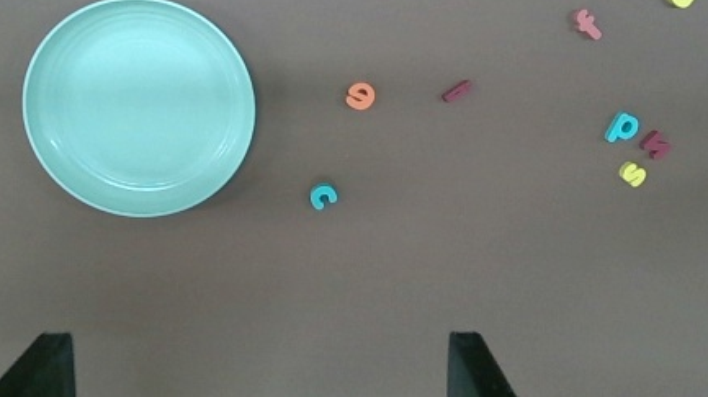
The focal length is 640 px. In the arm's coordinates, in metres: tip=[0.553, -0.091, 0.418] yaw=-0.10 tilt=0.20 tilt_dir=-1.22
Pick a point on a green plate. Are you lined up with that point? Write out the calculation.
Green plate: at (138, 108)
Where the gripper would land: (248, 51)
Error right in the image ~ -0.101 m
Error up in the image ~ -0.047 m
Image right, in the arm's axes = (cos(yaw), sin(yaw)) = (cos(-0.10), sin(-0.10)) = (0.995, -0.100)
Image up, in the arm's axes = (-sin(yaw), cos(yaw)) = (0.100, 0.995)
Move = error right * image right + error up * image up = -0.101 * (0.995, -0.100) + (-0.047) * (0.100, 0.995) = (-0.105, -0.037) m
New position = tip + move = (0.553, -0.091) + (-0.105, -0.037) = (0.448, -0.128) m
Length of the move = sqrt((-0.105)**2 + (-0.037)**2) = 0.111 m
Lined up (within 0.02 m)? 0.111 >= 0.02, so no
